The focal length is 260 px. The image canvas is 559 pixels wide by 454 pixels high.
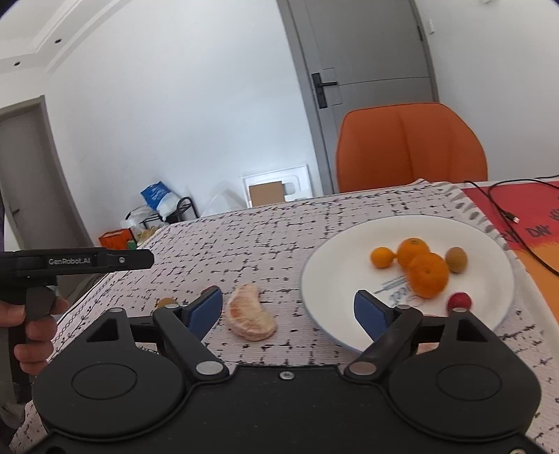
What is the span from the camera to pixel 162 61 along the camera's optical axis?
148.1 cm

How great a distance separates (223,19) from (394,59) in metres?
1.160

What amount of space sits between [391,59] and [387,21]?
0.918ft

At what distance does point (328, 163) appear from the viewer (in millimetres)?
1663

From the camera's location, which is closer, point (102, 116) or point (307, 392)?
point (307, 392)

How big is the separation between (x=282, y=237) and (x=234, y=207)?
4.676ft

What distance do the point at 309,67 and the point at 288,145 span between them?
21.52 inches

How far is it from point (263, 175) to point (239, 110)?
0.482m

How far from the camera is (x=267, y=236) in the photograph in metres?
0.419

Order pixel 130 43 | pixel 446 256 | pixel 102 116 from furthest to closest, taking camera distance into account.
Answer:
1. pixel 102 116
2. pixel 130 43
3. pixel 446 256

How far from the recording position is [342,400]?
1.81 inches

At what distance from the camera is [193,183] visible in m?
1.915

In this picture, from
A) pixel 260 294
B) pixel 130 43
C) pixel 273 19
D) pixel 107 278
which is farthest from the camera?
pixel 130 43

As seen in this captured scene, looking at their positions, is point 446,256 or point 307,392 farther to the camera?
point 446,256

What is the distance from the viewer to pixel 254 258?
0.364 metres

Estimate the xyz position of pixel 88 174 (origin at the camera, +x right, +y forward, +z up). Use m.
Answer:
(-2.019, 2.035, 0.571)

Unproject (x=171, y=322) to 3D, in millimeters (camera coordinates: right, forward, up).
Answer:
(-38, 76, -30)

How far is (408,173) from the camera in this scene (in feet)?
2.335

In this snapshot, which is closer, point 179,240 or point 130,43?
point 179,240

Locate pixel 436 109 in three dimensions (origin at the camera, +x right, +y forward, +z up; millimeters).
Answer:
(466, 654, 378)

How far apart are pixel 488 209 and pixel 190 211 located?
6.484ft

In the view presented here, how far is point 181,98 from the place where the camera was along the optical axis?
1613 millimetres

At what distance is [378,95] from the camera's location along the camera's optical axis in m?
1.405
